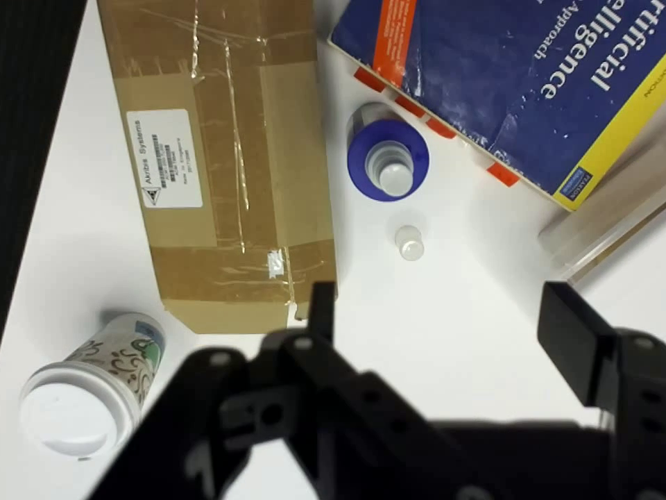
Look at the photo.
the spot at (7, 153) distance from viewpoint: 122.6 cm.
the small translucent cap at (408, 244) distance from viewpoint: 44.1 cm.
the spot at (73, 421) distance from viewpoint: 39.4 cm.
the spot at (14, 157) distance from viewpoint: 122.9 cm.
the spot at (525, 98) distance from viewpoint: 39.3 cm.
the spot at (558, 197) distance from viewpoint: 41.6 cm.
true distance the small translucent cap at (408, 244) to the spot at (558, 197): 12.8 cm.
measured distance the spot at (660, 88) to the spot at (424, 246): 22.2 cm.
